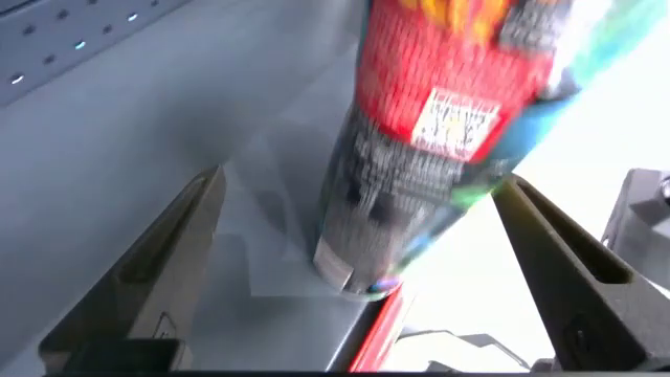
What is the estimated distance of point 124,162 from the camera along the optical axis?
23.1 centimetres

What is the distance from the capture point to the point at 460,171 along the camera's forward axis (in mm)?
99

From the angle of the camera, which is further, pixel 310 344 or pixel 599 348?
pixel 310 344

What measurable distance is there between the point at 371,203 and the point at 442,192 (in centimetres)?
2.6

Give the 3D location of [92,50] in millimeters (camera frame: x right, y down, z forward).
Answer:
(-199, -120, 280)

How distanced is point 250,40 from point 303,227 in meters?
0.195

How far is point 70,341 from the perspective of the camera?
0.064 meters

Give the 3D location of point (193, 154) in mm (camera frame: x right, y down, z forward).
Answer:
(-100, -30, 242)

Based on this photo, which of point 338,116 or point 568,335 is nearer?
point 568,335

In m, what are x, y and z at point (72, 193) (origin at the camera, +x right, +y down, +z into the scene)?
(-0.166, -0.002, 0.216)

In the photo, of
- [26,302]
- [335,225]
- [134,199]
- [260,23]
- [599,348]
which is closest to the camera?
[599,348]

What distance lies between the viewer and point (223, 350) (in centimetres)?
18.2

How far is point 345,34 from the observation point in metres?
0.334

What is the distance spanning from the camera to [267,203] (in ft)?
0.753

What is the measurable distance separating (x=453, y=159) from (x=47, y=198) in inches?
9.54

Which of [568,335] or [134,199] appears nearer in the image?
[568,335]

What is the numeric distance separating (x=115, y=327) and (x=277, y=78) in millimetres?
257

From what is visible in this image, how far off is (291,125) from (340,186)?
149mm

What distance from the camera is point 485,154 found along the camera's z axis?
9.3 cm

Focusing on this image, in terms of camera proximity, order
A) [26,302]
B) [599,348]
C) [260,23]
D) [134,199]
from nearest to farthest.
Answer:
[599,348]
[26,302]
[134,199]
[260,23]

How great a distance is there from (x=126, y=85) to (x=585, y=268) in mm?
309

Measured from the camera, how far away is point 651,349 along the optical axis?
0.213 ft

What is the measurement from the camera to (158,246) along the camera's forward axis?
0.288 ft
